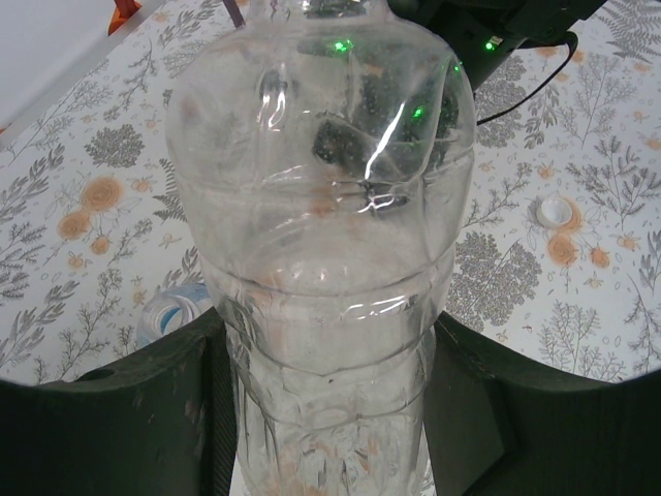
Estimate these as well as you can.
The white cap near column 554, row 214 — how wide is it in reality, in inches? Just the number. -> 1.3
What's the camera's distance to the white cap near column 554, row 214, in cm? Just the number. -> 42.1
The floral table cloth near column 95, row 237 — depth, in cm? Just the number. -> 40.3
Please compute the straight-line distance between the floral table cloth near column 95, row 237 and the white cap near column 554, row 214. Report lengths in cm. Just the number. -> 47.1
